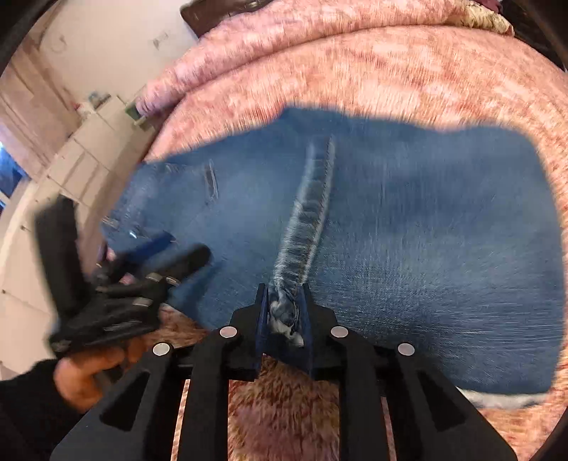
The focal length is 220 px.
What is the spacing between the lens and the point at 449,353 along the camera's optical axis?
0.277 ft

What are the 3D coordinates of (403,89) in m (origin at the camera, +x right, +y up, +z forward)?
(0.152, 0.189, 0.201)

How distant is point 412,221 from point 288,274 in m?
0.094

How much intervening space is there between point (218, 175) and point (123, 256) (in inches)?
5.56

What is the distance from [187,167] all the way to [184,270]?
20.3cm

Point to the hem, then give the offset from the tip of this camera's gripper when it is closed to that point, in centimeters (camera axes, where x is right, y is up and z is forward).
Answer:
(309, 212), offset (1.8, 5.6, 3.8)

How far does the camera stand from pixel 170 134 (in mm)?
450

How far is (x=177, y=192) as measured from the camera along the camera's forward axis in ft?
0.864

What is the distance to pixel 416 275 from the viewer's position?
0.381 ft

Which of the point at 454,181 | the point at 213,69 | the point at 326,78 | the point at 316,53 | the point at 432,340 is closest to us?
the point at 432,340

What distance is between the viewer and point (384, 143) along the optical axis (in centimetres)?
16.6

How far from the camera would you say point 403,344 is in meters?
0.068

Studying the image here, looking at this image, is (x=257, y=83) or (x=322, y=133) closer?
(x=322, y=133)

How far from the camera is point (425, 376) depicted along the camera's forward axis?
0.052 meters

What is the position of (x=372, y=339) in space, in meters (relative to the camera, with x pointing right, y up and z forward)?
(0.051, -0.059, 0.110)

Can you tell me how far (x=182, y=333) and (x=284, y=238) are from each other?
0.122 metres

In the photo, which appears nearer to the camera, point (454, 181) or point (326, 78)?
point (454, 181)

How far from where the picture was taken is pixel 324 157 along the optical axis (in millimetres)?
186
